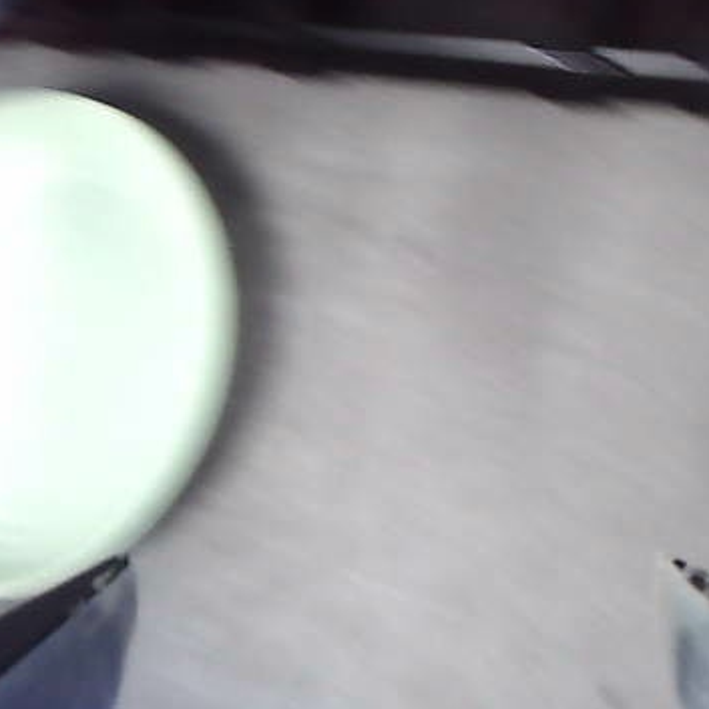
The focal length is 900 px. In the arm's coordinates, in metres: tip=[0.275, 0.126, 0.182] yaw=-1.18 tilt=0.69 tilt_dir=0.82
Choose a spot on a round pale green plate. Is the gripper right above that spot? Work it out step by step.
Round pale green plate: at (21, 356)
Spot straight below the gripper: (582, 608)
Error right in the image: about -0.233 m
Error up in the image: about 0.105 m
Image right, in the arm's axes = (cos(yaw), sin(yaw)) = (cos(-1.18), sin(-1.18)) = (0.381, -0.925)
Image up, in the arm's axes = (-sin(yaw), cos(yaw)) = (0.925, 0.381)
Move = error right * image right + error up * image up = -0.233 * (0.381, -0.925) + 0.105 * (0.925, 0.381) = (0.008, 0.256) m
Goal = tip + move = (0.275, 0.126) + (0.008, 0.256) = (0.283, 0.382) m
Distance to move = sqrt(0.008^2 + 0.256^2) = 0.256 m
Lined up (within 0.02 m)? 0.256 >= 0.02, so no
